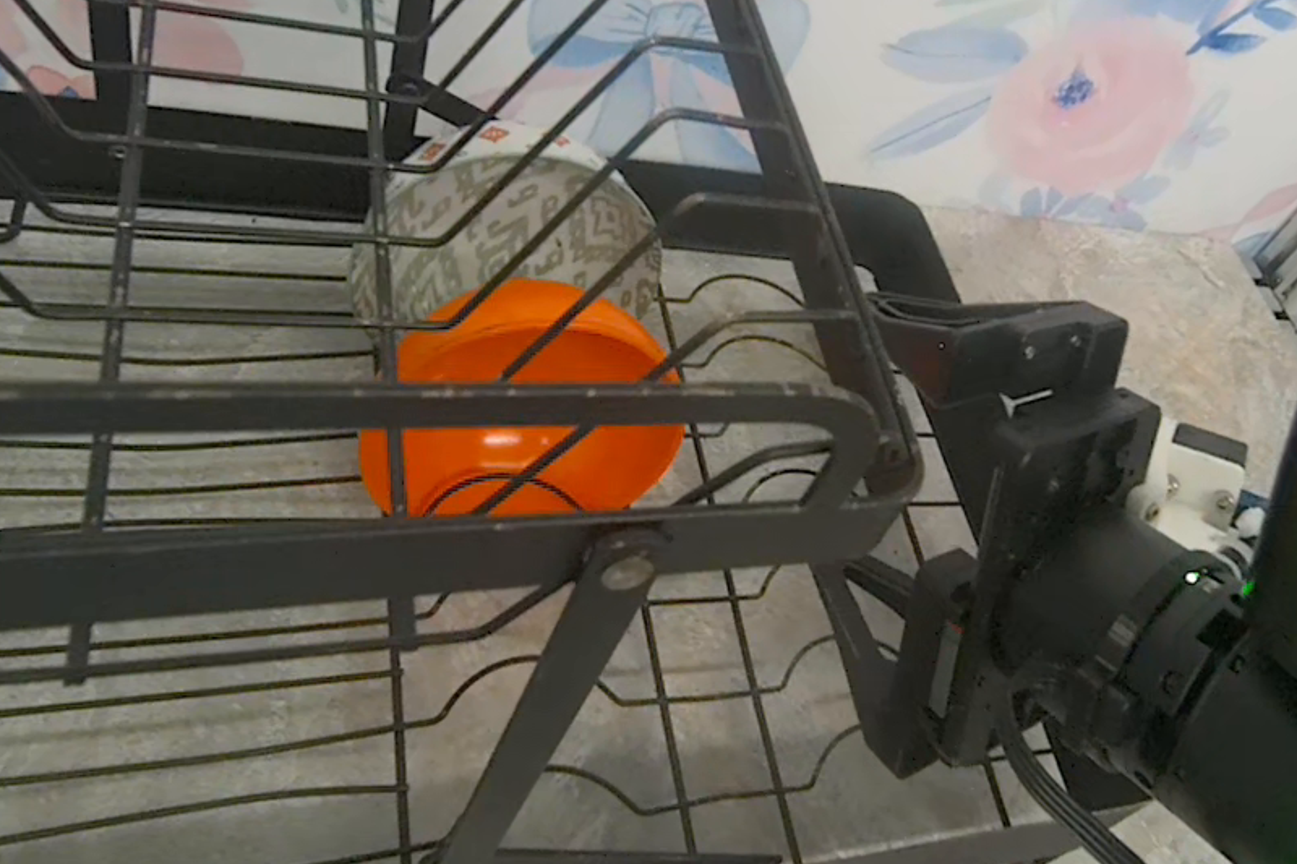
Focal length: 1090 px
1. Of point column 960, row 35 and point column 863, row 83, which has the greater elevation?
point column 960, row 35
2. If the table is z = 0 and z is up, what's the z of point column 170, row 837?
roughly 0.0 centimeters
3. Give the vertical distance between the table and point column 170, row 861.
roughly 0.0 centimeters
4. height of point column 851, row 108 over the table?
roughly 4.4 centimeters
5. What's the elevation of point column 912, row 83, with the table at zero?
roughly 6.6 centimeters
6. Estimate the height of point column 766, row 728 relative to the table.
roughly 2.4 centimeters
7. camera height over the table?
roughly 38.7 centimeters
